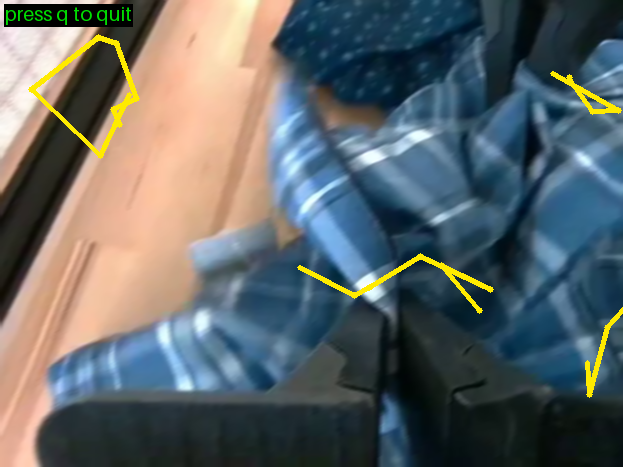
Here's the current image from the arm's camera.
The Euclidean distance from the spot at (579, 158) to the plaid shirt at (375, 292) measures nine centimetres.
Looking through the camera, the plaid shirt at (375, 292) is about ten centimetres away.
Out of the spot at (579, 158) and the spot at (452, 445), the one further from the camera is the spot at (579, 158).
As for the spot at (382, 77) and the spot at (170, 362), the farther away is the spot at (382, 77).
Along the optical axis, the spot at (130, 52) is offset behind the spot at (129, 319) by seven centimetres.
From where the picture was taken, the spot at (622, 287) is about thirteen centimetres away.
